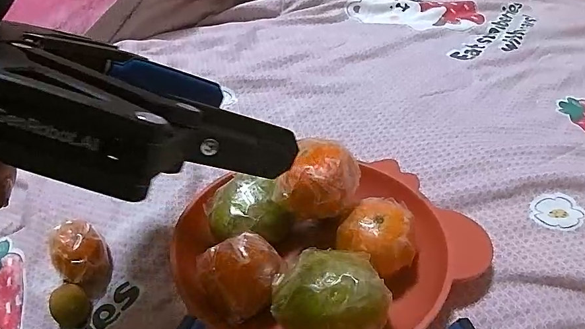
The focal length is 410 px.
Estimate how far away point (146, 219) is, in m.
0.244
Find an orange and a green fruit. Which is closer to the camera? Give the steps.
Orange: at (379, 229), depth: about 18.8 cm
Green fruit: at (331, 304), depth: about 16.0 cm
Comparison: 16.0 < 18.8
Closer to the camera: green fruit
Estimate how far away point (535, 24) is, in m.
0.433
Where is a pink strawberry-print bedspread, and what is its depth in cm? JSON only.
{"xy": [566, 115], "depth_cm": 28.7}
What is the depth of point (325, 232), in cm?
22.0
